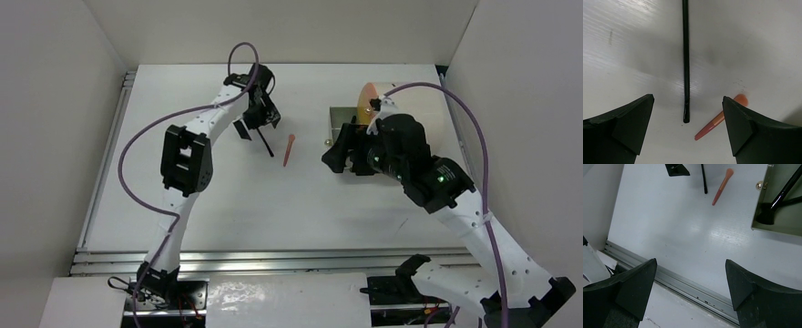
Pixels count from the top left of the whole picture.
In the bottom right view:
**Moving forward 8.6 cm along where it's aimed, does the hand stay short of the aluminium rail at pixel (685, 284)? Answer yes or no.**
yes

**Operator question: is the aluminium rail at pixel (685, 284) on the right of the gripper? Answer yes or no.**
no

